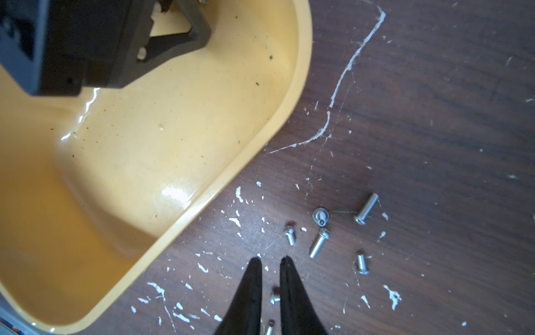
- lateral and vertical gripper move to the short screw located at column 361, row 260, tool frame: 6.9 cm to the right, then 3.4 cm down
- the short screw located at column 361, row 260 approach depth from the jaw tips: 3.3 cm
